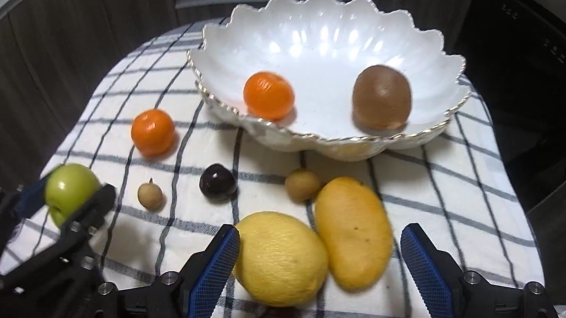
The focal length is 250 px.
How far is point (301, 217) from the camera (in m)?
0.188
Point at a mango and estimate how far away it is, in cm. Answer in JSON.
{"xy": [354, 231], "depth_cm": 14.9}
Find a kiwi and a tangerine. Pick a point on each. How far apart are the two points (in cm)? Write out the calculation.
Kiwi: at (382, 97), depth: about 20.1 cm
Tangerine: at (269, 95), depth: about 20.6 cm
Offset in the image plane: about 9.6 cm
Depth offset = 20.6 - 20.1 = 0.5 cm
Total distance = sqrt(offset in the image plane^2 + depth offset^2) = sqrt(9.6^2 + 0.5^2) = 9.6 cm
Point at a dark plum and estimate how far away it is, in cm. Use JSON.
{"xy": [217, 182], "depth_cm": 17.7}
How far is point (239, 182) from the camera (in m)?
0.201
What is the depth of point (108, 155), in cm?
20.0
